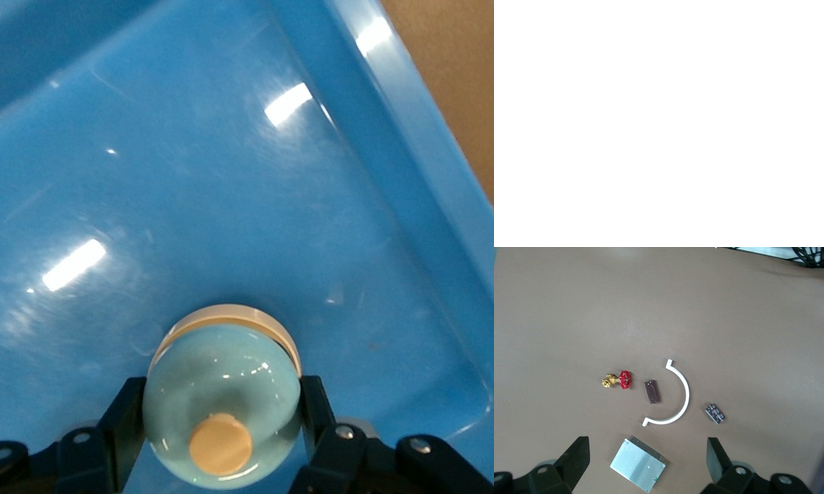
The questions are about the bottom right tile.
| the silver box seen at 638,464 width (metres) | 0.13 |
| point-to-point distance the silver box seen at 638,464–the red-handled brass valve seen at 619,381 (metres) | 0.23 |
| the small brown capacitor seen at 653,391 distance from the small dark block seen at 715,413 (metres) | 0.17 |
